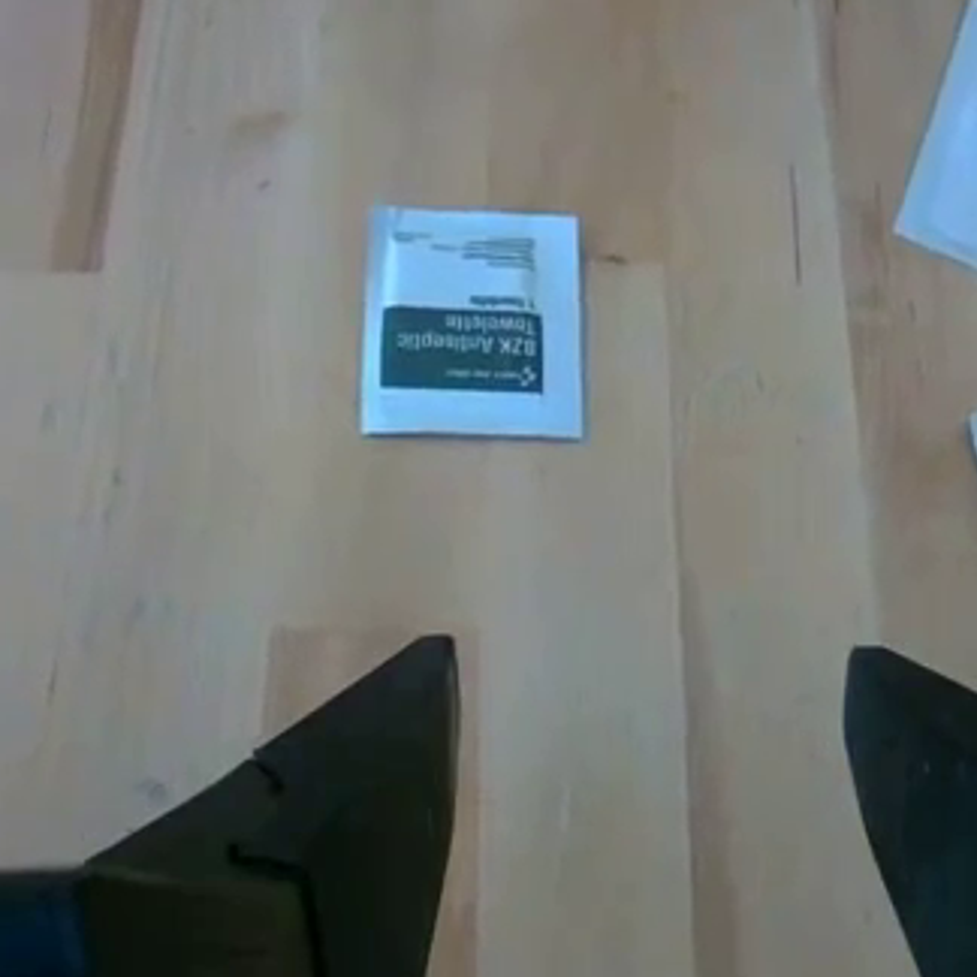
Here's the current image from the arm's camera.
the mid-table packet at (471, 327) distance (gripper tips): 5 in
